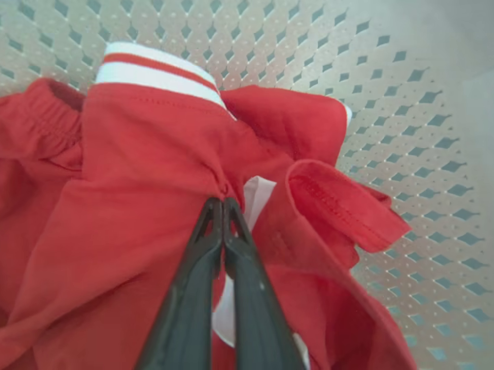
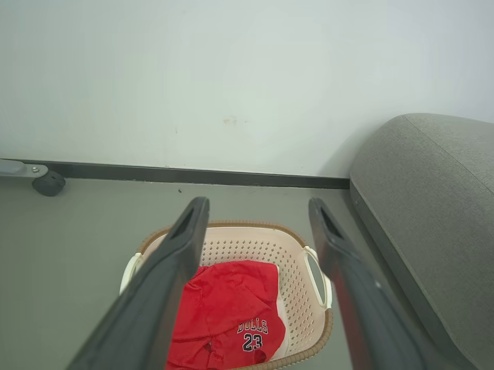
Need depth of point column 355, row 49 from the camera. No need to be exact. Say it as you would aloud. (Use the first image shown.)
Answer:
Fourteen centimetres
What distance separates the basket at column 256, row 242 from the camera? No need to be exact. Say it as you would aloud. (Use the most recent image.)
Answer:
Forty-eight centimetres
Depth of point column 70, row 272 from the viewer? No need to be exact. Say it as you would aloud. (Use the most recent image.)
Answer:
Forty-seven centimetres
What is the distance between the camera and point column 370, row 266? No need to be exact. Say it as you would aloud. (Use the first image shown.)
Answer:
Seventeen centimetres
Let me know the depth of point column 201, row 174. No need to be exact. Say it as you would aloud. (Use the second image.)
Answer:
Seventy centimetres
